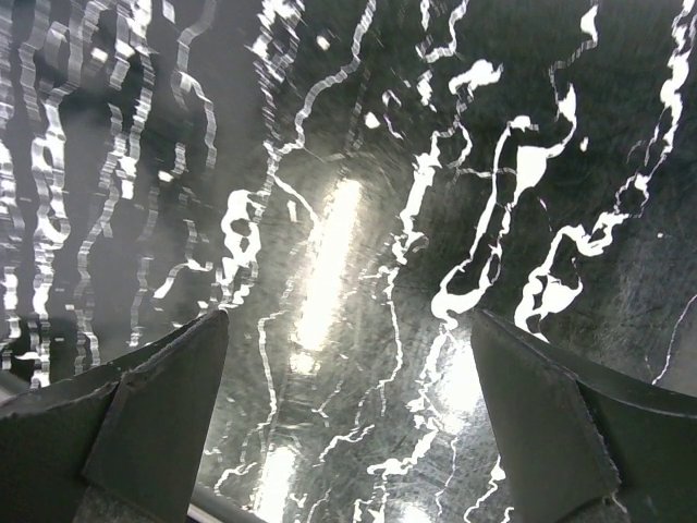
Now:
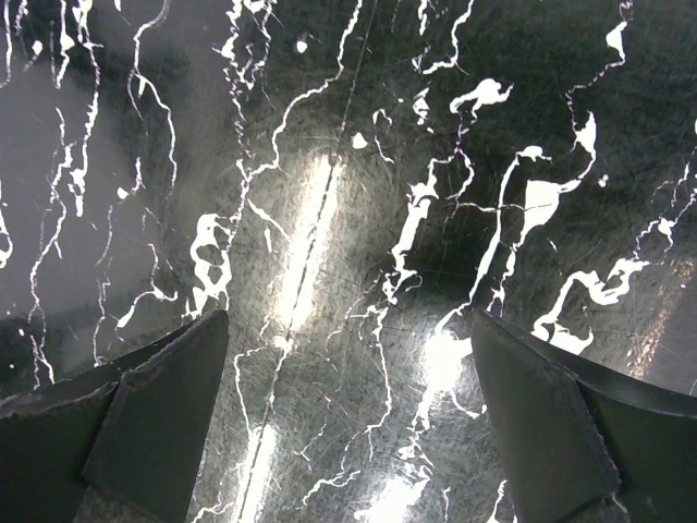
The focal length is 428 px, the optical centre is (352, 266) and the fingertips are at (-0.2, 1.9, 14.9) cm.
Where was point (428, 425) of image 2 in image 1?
[435, 377]
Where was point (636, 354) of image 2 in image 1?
[623, 301]
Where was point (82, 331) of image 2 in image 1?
[123, 304]
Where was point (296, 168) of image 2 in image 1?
[317, 146]
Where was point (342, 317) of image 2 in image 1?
[357, 278]
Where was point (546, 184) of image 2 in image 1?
[534, 149]
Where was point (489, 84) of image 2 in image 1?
[482, 64]
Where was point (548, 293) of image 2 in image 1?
[540, 247]
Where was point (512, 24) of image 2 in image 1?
[500, 14]
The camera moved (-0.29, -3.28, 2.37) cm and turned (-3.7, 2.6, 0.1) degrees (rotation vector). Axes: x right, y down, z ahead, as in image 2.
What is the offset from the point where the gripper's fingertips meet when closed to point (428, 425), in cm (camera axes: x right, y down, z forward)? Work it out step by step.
Match in image 1: (435, 377)
Lens distortion: small
Without the rotation = (435, 377) rotated by (3.7, -2.6, -0.1) degrees = (414, 347)
Parallax in y = 347 - 425 = -78 px
Pixels from centre = 347 - 266 = 81 px
Depth = (focal length × move down - pixels from centre × move ahead) / parallax = (428 × (-3.28) - 81 × 2.37) / (-78) = (-1403.84 - 191.97) / (-78) = -1595.81 / (-78) = 20.5 cm
Right of the camera = (x - centre x) × depth / focal length = (428 - 352) × 20.5 / 428 = 3.6 cm
Down from the camera = (y - centre y) × depth / focal length = (425 - 266) × 20.5 / 428 = 7.6 cm
Offset = (right, down, depth) - fingertips = (3.6, 7.6, 20.5) - (-0.2, 1.9, 14.9) = (3.8, 5.7, 5.6) cm
If I closed now, would that point be between the fingertips? no
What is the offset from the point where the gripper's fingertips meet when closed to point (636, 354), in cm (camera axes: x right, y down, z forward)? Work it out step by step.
Match in image 1: (623, 301)
Lens distortion: small
Without the rotation = (623, 301) rotated by (3.7, -2.6, -0.1) degrees = (596, 272)
Parallax in y = 272 - 354 = -82 px
Pixels from centre = 272 - 266 = 6 px
Depth = (focal length × move down - pixels from centre × move ahead) / parallax = (428 × (-3.28) - 6 × 2.37) / (-82) = (-1403.84 - 14.22) / (-82) = -1418.06 / (-82) = 17.3 cm
Right of the camera ≈ 11.7 cm
Down from the camera ≈ 3.6 cm
Offset = (right, down, depth) - fingertips = (11.7, 3.6, 17.3) - (-0.2, 1.9, 14.9) = (11.9, 1.7, 2.4) cm
If I closed now, would that point be between the fingertips? no
